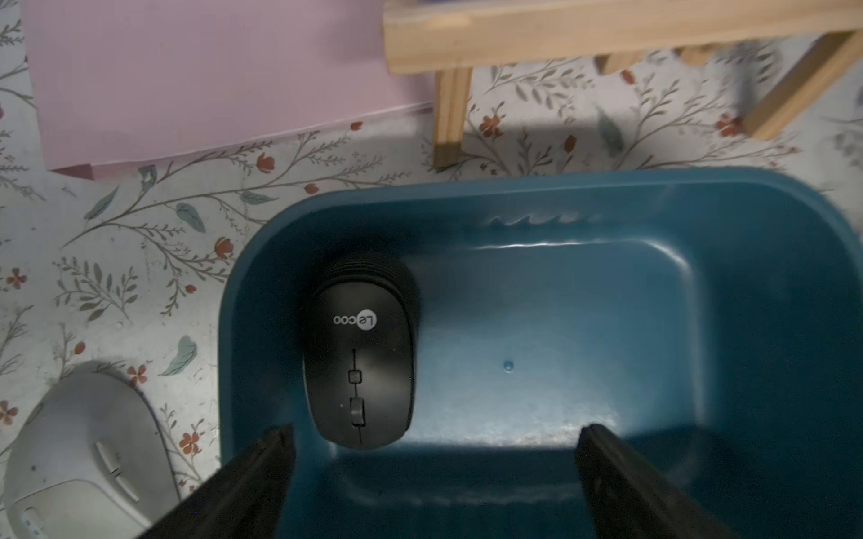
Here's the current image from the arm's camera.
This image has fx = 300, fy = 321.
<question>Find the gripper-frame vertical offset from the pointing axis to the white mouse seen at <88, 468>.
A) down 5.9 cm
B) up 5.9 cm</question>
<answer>A</answer>
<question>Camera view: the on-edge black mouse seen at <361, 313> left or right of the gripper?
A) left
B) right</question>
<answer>A</answer>
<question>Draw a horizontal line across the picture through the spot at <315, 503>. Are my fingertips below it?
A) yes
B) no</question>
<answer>B</answer>
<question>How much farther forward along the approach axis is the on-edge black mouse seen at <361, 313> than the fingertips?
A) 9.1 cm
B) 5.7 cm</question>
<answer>B</answer>
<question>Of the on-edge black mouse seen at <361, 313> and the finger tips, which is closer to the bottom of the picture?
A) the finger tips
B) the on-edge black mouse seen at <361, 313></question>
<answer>A</answer>
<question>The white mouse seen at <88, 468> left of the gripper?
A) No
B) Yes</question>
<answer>B</answer>
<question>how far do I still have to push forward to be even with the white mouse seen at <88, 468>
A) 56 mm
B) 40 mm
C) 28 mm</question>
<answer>C</answer>
